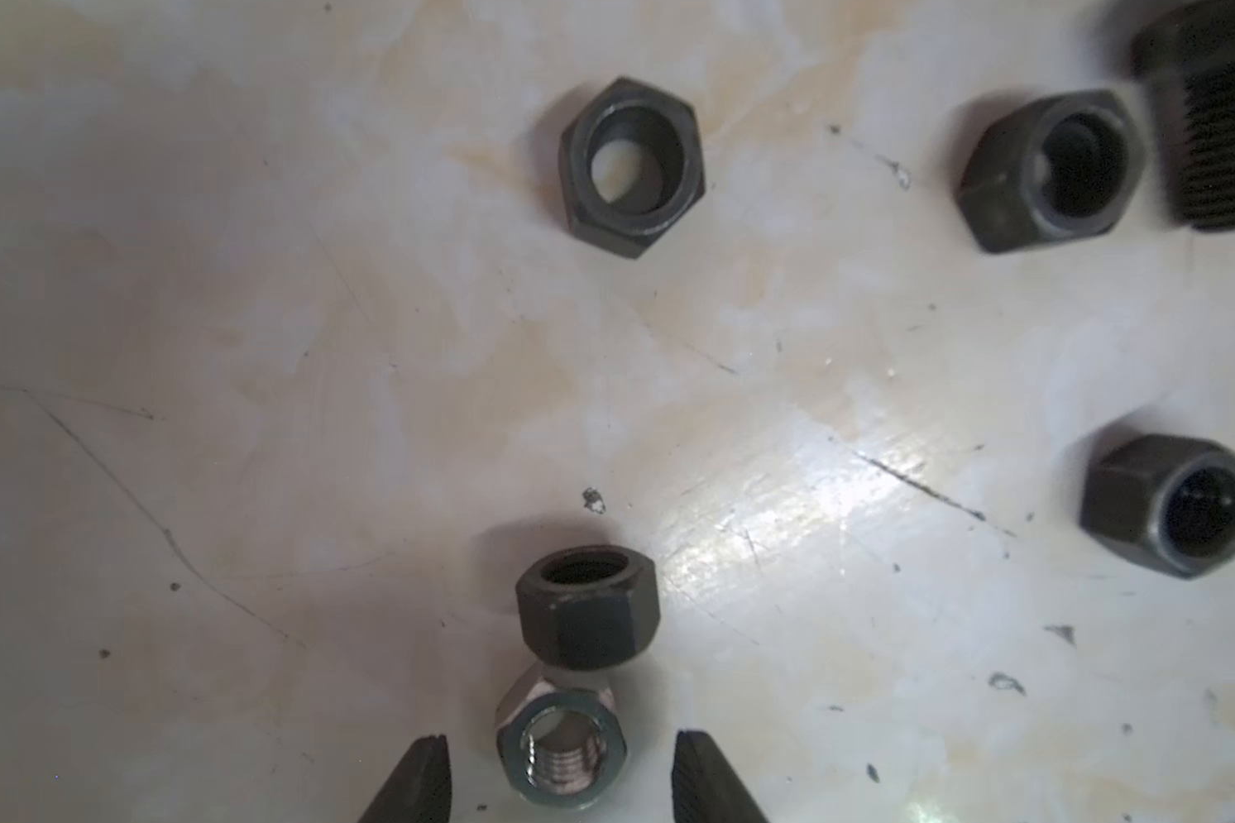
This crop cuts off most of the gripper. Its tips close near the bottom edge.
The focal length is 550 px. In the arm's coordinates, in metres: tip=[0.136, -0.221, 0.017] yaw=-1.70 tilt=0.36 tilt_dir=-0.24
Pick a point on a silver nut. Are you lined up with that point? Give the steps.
Silver nut: pixel (561, 738)
Spot straight below the gripper: (548, 760)
Error right in the image ~ 0.003 m
Error up in the image ~ 0.000 m
Image right, in the arm's axes = (cos(yaw), sin(yaw)) = (cos(-1.70), sin(-1.70)) = (-0.129, -0.992)
Image up, in the arm's axes = (-sin(yaw), cos(yaw)) = (0.992, -0.129)
Move = error right * image right + error up * image up = 0.003 * (-0.129, -0.992) + 0.000 * (0.992, -0.129) = (0.000, -0.003) m
Target = tip + move = (0.136, -0.221) + (0.000, -0.003) = (0.136, -0.224) m
Length of the move = sqrt(0.000**2 + (-0.003)**2) = 0.003 m
Lined up (within 0.02 m)? 0.003 < 0.02, so yes
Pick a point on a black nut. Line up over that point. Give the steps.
Black nut: pixel (1173, 496)
Spot straight below the gripper: (548, 760)
Error right in the image ~ 0.111 m
Error up in the image ~ 0.043 m
Image right, in the arm's axes = (cos(yaw), sin(yaw)) = (cos(-1.70), sin(-1.70)) = (-0.129, -0.992)
Image up, in the arm's axes = (-sin(yaw), cos(yaw)) = (0.992, -0.129)
Move = error right * image right + error up * image up = 0.111 * (-0.129, -0.992) + 0.043 * (0.992, -0.129) = (0.028, -0.116) m
Target = tip + move = (0.136, -0.221) + (0.028, -0.116) = (0.164, -0.337) m
Length of the move = sqrt(0.028**2 + (-0.116)**2) = 0.119 m
Already lined up (within 0.02 m)? 0.119 >= 0.02, so no
